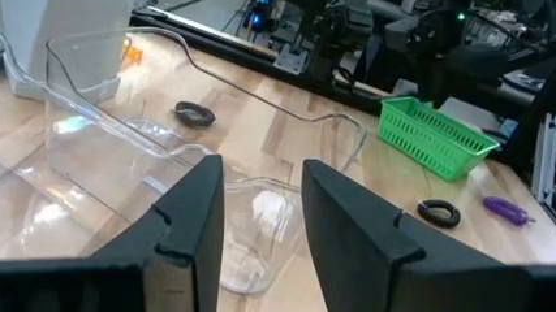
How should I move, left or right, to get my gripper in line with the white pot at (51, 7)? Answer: Easy: left.
